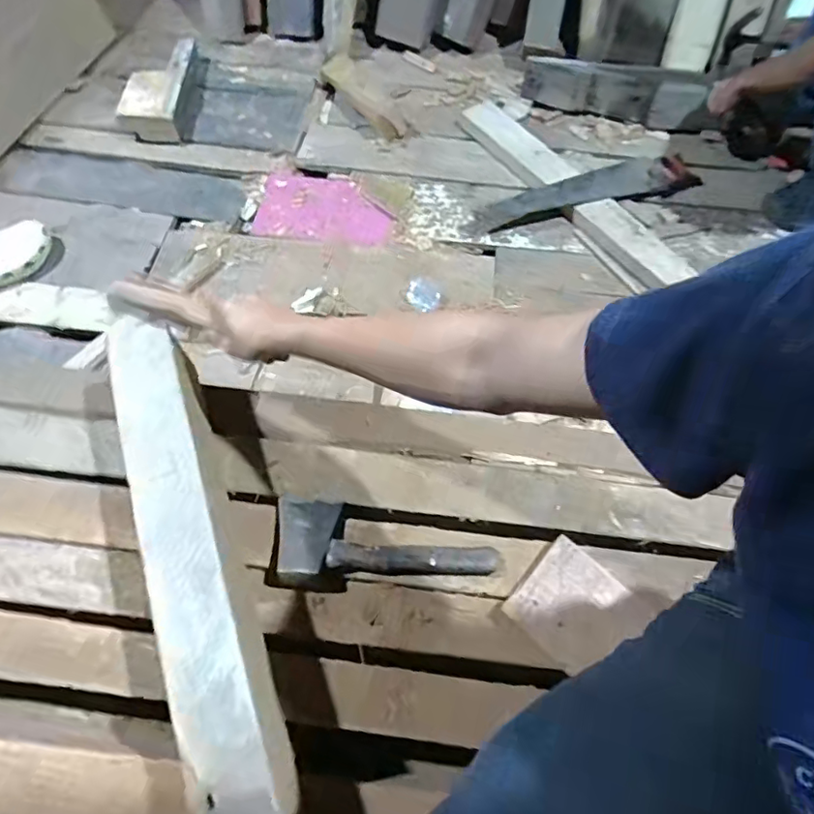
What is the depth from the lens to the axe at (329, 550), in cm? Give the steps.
Edge pixels: (276, 550), (497, 551)
Actual size parallel to the image plane ≈ 26.7 cm
Size in pixels = √((497 - 276)² + (551 - 550)²) = 221 px
Focal length ≈ 560 px
Distance from the camera = focal length · actual size / size in pixels = 560 · 26.7 / 221 = 67.7 cm
